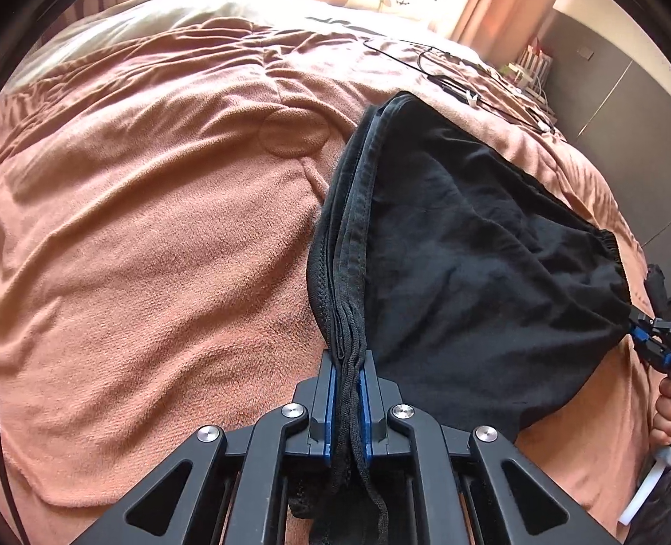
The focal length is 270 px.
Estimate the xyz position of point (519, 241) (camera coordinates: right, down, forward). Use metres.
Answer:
(0.133, -0.024, 0.166)

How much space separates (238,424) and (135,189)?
6.34 inches

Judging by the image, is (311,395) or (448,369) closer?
(311,395)

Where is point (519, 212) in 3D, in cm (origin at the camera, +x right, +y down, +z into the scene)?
(15.8, -5.4, 19.3)

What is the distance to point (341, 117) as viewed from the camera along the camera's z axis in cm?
19.9

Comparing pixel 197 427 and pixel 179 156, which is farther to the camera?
pixel 179 156

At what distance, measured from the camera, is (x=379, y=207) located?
171 millimetres

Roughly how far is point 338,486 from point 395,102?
0.267 m

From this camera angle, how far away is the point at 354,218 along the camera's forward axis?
142 mm

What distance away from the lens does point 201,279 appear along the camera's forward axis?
0.432ft

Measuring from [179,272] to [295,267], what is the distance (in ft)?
0.215

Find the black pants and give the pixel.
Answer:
(475,267)

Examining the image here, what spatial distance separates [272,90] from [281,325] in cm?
21.3

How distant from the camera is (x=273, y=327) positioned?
13.0 cm

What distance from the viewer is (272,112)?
0.189 metres

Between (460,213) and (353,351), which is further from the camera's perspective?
(460,213)

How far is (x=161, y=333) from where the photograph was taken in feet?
0.369

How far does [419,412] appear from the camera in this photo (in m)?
0.071
